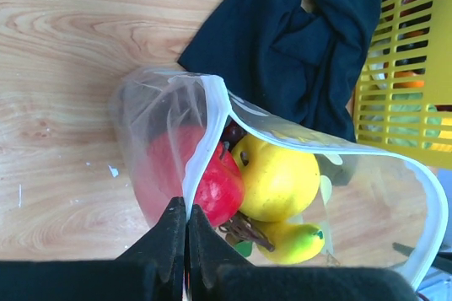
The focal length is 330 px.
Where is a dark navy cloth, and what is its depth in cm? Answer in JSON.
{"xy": [288, 60], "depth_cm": 41.2}
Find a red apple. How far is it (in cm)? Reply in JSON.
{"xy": [227, 190], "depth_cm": 22.5}
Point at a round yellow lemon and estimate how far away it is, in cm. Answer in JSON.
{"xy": [281, 176], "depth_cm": 24.8}
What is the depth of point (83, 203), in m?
0.344
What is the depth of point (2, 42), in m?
0.296
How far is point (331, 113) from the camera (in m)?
0.410
